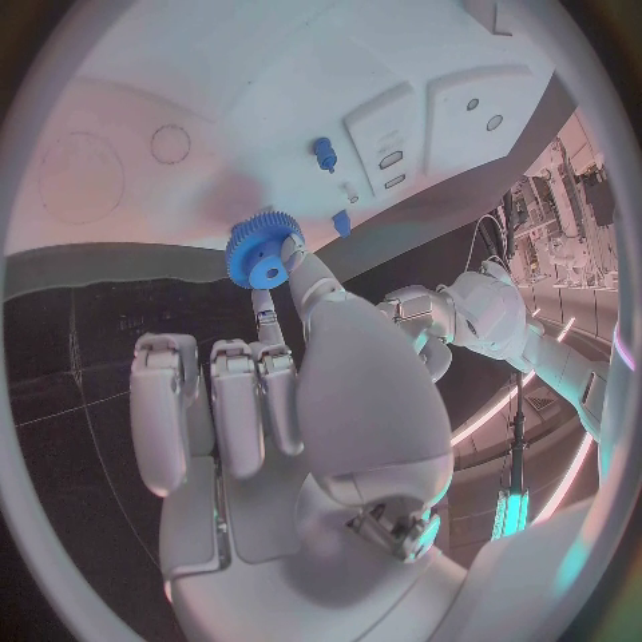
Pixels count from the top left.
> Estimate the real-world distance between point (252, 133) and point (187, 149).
about 40 mm
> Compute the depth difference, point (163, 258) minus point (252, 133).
about 69 mm
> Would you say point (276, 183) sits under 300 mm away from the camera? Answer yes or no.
yes
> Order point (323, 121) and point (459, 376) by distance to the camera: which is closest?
point (323, 121)
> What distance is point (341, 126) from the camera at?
about 100 mm
